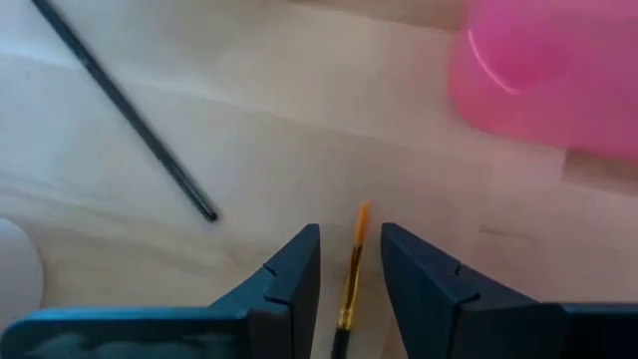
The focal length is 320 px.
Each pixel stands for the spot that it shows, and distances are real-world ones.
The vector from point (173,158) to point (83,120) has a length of 4 cm.
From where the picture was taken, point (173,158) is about 12 cm away.
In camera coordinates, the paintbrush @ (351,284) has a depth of 11 cm.
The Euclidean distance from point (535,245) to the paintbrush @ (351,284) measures 6 cm.
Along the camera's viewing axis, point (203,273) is 12 cm out.
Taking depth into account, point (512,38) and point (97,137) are 16 cm apart.
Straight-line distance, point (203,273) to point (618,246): 14 cm.
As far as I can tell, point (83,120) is 13 cm from the camera.
